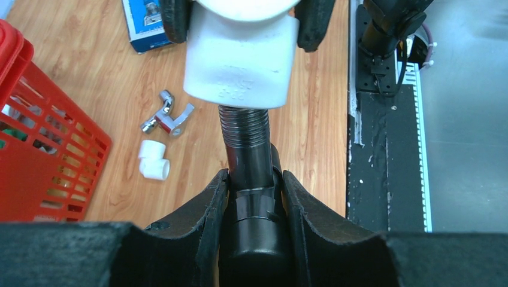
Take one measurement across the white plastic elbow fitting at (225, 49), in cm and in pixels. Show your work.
Real size: about 3.4 cm
Edge pixels: (187, 47), (293, 55)
Apparent size = sqrt((293 - 187)^2 + (55 - 47)^2) = 106 px
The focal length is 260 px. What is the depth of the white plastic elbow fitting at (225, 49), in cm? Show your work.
Depth = focal length * real size / apparent size = 260 * 3.4 / 106 = 8.3 cm
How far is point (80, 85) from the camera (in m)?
0.480
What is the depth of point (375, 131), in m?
0.444
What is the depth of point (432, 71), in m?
0.481
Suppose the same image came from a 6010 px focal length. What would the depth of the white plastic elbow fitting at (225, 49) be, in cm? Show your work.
Depth = focal length * real size / apparent size = 6010 * 3.4 / 106 = 192.8 cm
